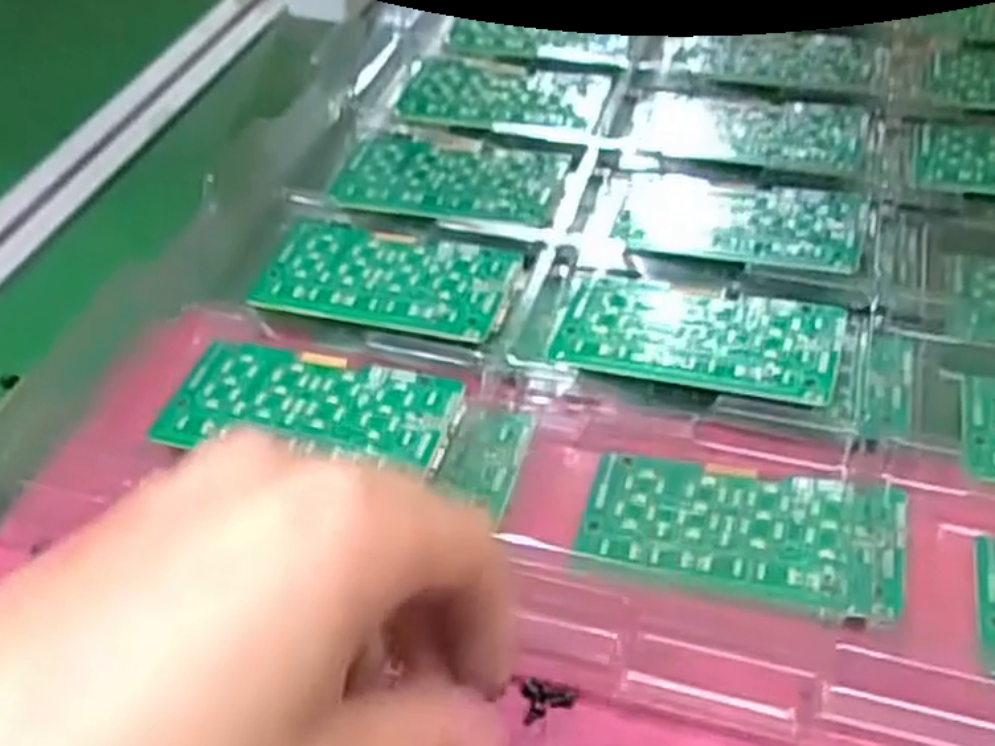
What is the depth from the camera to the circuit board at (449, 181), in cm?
42.9
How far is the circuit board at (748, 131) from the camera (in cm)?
44.8
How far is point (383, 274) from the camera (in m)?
0.382
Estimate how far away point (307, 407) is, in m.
0.333
